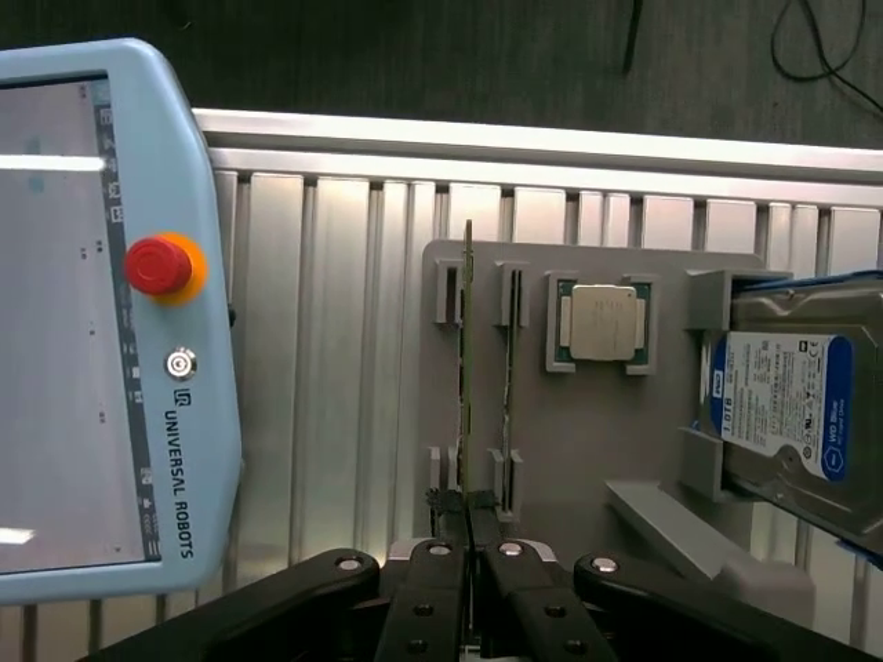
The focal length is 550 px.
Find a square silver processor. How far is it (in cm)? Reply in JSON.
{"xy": [604, 316], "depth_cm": 31.3}
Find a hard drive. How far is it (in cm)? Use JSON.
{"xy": [792, 378], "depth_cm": 24.3}
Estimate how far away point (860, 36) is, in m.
1.225
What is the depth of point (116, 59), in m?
0.278
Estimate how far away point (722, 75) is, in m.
1.204
